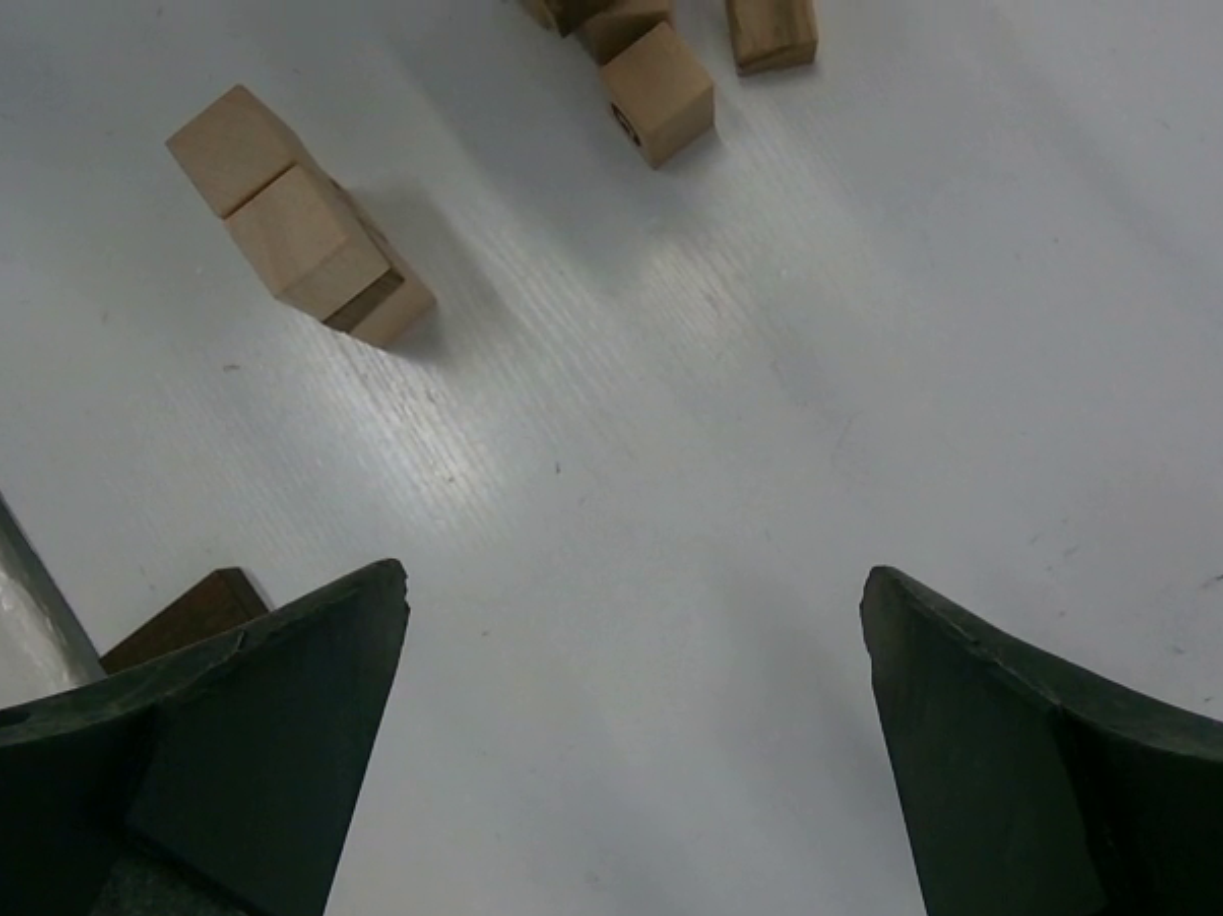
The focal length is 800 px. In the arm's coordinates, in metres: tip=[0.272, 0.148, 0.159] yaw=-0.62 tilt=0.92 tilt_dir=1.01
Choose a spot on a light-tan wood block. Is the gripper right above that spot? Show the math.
Light-tan wood block: at (234, 147)
Where the gripper would land: (682, 549)
Gap right in the image ~ -0.131 m
Gap up in the image ~ 0.123 m
Image right, in the arm's axes = (cos(yaw), sin(yaw)) = (cos(-0.62), sin(-0.62)) = (0.814, -0.581)
Image up, in the arm's axes = (-sin(yaw), cos(yaw)) = (0.581, 0.814)
Move = gap right * image right + gap up * image up = -0.131 * (0.814, -0.581) + 0.123 * (0.581, 0.814) = (-0.035, 0.176) m
New position = tip + move = (0.272, 0.148) + (-0.035, 0.176) = (0.237, 0.324) m
Length of the move = sqrt((-0.035)**2 + 0.176**2) = 0.179 m
Lined up (within 0.02 m)? 0.179 >= 0.02, so no
